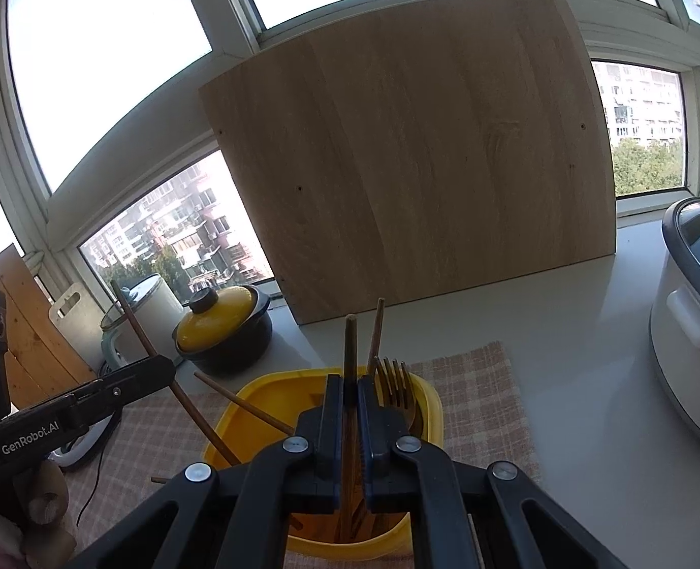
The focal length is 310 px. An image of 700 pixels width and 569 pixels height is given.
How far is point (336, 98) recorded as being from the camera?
1.134 ft

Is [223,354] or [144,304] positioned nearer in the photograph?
[223,354]

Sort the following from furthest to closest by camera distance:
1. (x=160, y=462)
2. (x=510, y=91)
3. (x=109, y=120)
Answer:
(x=109, y=120), (x=160, y=462), (x=510, y=91)

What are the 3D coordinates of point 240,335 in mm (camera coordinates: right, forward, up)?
(-155, 422, -72)

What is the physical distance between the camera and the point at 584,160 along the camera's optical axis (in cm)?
32.5

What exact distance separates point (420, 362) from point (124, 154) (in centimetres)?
60.8

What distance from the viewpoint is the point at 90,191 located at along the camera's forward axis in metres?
0.471

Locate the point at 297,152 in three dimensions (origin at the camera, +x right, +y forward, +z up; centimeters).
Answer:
(-6.8, 38.4, 17.5)

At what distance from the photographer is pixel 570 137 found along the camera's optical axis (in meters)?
0.316

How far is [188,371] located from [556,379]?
22.71 inches

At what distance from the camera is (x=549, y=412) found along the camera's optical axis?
24.3 centimetres

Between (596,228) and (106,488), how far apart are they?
0.881 m

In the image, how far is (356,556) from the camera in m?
0.100

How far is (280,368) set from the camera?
1.441 feet

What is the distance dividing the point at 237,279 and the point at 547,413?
2.016 ft

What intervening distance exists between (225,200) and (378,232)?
0.320m

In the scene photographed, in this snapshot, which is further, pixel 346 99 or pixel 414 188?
pixel 414 188

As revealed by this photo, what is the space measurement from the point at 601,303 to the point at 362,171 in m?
0.367

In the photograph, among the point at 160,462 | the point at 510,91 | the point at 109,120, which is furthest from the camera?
the point at 109,120

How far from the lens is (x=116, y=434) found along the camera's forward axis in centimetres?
41.2

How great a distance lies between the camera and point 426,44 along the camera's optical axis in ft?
0.973

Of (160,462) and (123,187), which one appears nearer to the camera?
(160,462)

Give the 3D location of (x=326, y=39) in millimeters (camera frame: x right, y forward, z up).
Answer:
(-28, 308, 312)
